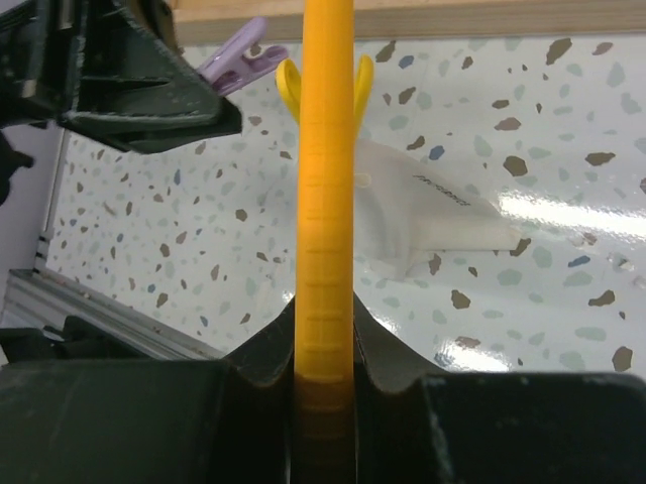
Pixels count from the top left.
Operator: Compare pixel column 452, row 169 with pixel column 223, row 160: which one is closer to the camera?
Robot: Closer: pixel column 452, row 169
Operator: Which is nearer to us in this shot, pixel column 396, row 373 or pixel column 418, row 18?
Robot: Pixel column 396, row 373, it seems.
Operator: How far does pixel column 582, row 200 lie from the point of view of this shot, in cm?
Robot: Depth: 32.3 cm.
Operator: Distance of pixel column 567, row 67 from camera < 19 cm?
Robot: Nope
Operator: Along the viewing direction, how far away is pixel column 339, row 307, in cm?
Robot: Somewhere near 7.3 cm.
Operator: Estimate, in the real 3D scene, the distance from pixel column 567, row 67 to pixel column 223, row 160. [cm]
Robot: I get 37.6 cm.
